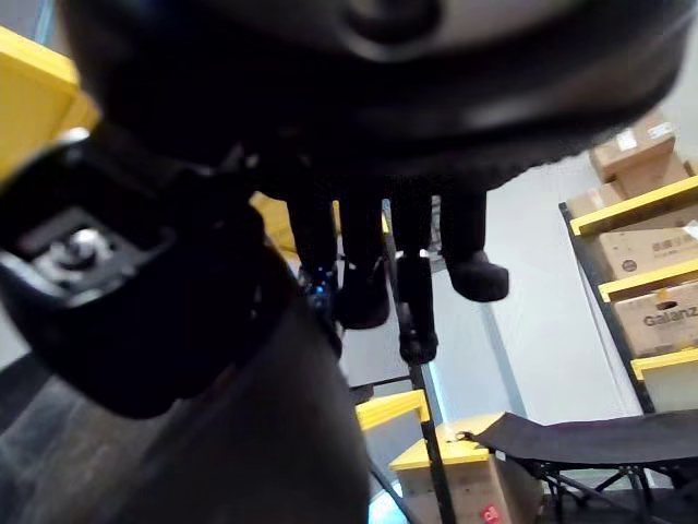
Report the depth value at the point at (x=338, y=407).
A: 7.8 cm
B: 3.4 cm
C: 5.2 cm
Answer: A
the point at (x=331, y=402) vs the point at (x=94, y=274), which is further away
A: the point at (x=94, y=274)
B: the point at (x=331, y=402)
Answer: B
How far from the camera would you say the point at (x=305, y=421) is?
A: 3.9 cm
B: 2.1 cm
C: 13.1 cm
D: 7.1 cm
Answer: D
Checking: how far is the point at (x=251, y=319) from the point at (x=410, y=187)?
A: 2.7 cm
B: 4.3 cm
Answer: B
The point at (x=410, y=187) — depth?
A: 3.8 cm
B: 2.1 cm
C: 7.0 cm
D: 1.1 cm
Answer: C
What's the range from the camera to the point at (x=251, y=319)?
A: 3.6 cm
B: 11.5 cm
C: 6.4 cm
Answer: C
